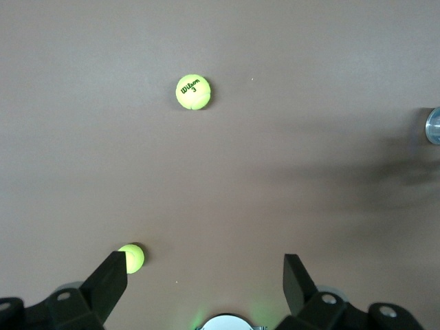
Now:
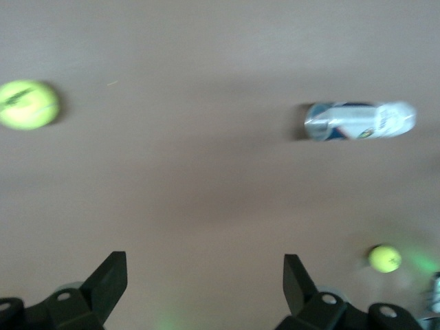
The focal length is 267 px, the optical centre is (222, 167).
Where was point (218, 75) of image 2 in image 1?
[340, 76]
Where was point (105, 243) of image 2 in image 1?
[223, 213]
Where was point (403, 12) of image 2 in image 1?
out of view
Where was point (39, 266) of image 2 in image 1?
[173, 222]
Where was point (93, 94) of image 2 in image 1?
[236, 88]
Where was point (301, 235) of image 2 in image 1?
[409, 243]
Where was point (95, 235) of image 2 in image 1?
[217, 205]
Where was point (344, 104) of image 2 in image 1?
out of view
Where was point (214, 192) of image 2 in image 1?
[322, 182]
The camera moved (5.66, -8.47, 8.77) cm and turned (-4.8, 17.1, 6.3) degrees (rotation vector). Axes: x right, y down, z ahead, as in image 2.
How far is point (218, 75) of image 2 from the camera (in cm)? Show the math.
In image 1: (340, 76)
Lens distortion: small
With the camera's turn undone = (340, 76) rotated by (4.8, -17.1, -6.3) degrees = (245, 50)
Disparity in x = 245 - 218 = 27 px
Pixels from centre = 245 - 222 = 23 px
Depth = (focal length × move right - pixels from centre × move ahead) / disparity = (267 × 5.66 - 23 × 8.77) / 27 = (1511.22 - 201.71) / 27 = 1309.51 / 27 = 48.5 cm
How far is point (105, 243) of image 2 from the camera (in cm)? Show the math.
In image 1: (223, 213)
Lens distortion: small
With the camera's turn undone = (223, 213) rotated by (4.8, -17.1, -6.3) degrees = (146, 196)
Disparity in y = 196 - 243 = -47 px
Pixels from centre = 196 - 167 = 29 px
Depth = (focal length × move down - pixels from centre × move ahead) / disparity = (267 × (-8.47) - 29 × 8.77) / (-47) = (-2261.49 - 254.33) / (-47) = -2515.82 / (-47) = 53.5 cm
